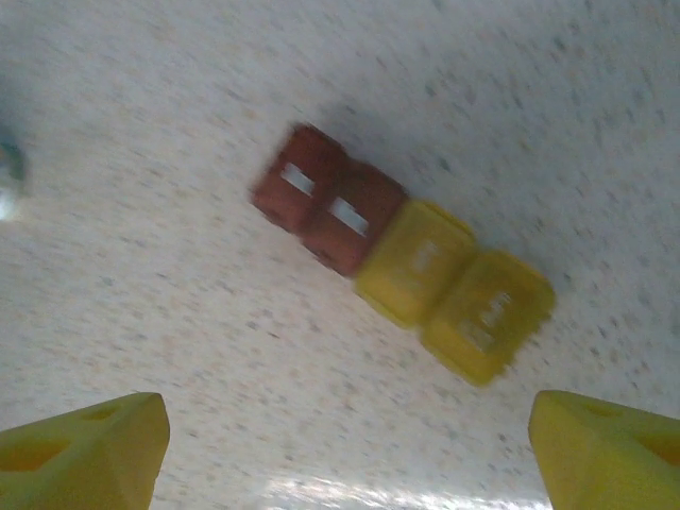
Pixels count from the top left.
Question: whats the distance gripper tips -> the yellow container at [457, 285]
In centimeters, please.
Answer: 6.5 cm

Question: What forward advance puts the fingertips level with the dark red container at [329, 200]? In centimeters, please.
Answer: 8.4 cm

